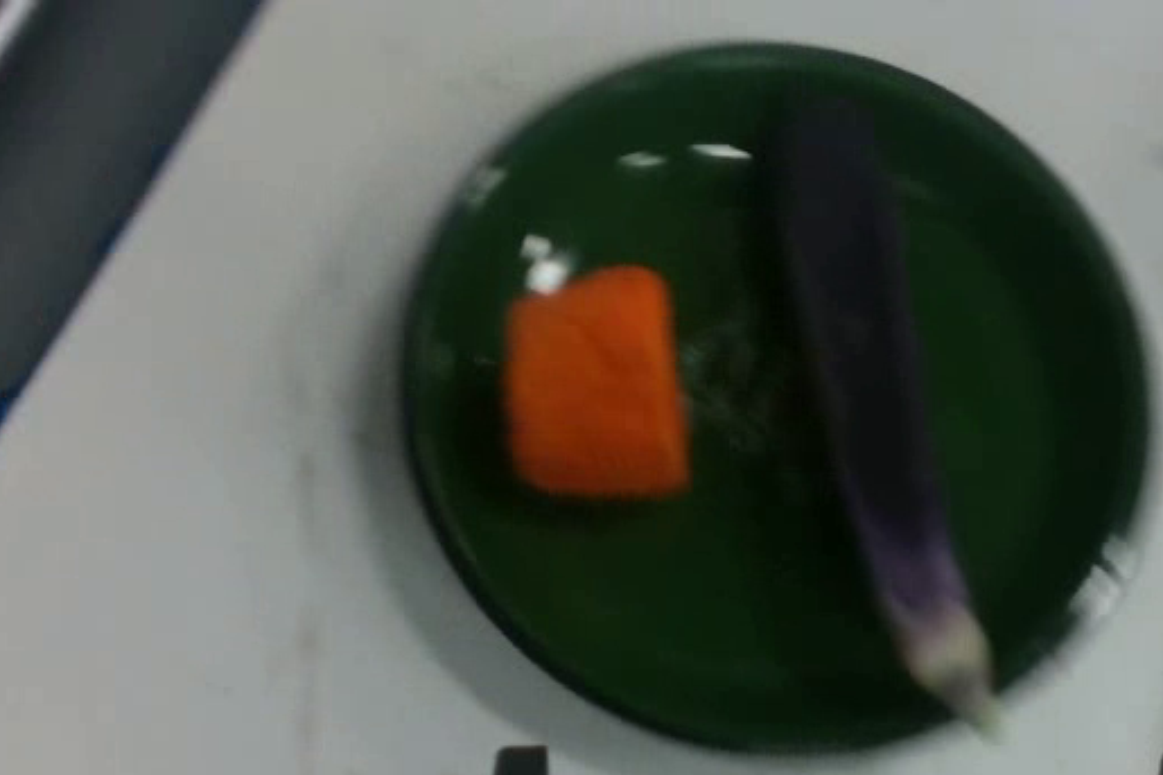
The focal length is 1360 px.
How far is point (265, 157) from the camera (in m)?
0.43
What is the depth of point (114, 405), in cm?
40.5
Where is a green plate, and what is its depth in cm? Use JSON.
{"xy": [714, 615], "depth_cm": 38.8}
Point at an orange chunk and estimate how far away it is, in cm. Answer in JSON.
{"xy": [592, 385], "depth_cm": 37.0}
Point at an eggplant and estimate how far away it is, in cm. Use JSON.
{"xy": [838, 220], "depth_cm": 39.0}
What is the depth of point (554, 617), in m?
0.38
